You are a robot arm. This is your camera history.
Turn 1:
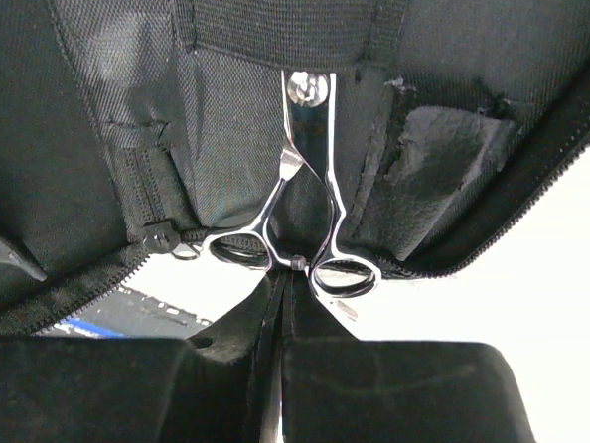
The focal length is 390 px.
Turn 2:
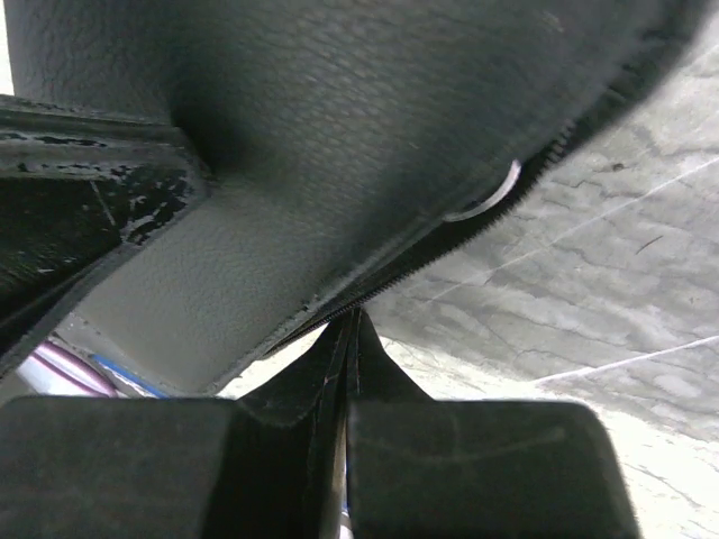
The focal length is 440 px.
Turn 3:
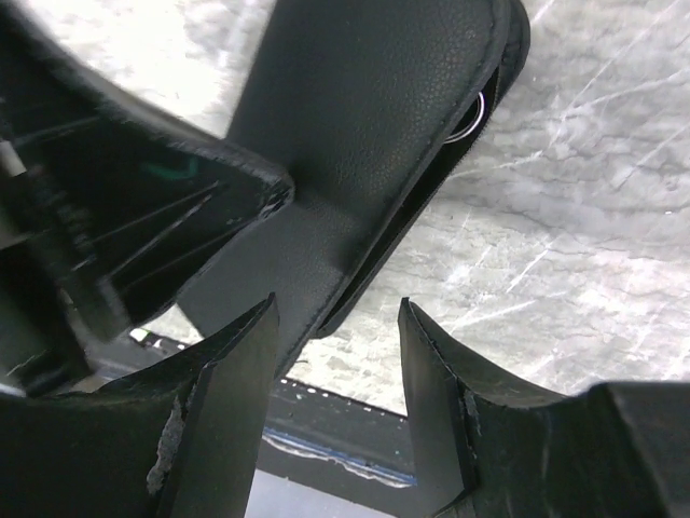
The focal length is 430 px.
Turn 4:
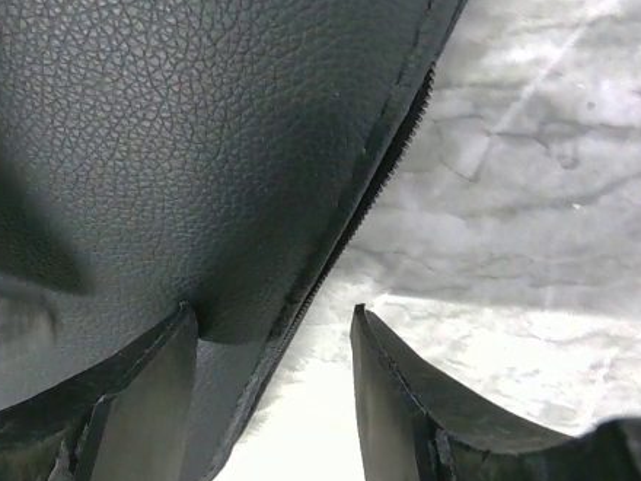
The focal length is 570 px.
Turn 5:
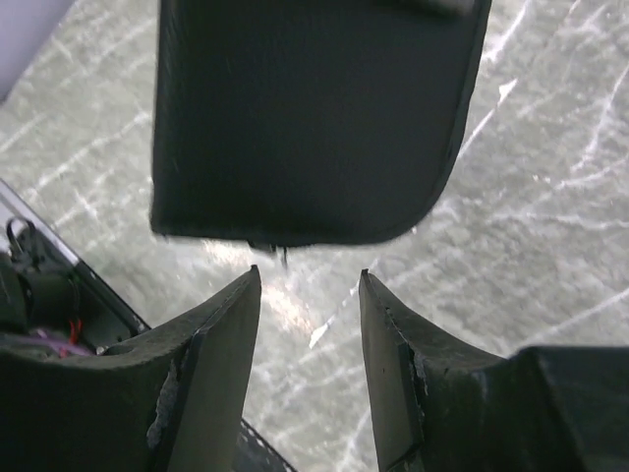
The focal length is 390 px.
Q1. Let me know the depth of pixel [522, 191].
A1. 14.1 inches.

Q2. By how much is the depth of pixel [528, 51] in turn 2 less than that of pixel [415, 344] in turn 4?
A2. 4.2 inches.

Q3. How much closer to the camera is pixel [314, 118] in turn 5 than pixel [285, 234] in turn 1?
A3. 1.1 inches.

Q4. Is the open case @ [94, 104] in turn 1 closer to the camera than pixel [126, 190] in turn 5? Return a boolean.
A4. True

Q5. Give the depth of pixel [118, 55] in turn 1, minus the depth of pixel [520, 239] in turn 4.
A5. -2.4 inches.

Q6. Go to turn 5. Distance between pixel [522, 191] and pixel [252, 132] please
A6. 13.2 inches.

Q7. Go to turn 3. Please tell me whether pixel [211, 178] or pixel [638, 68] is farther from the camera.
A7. Pixel [638, 68].

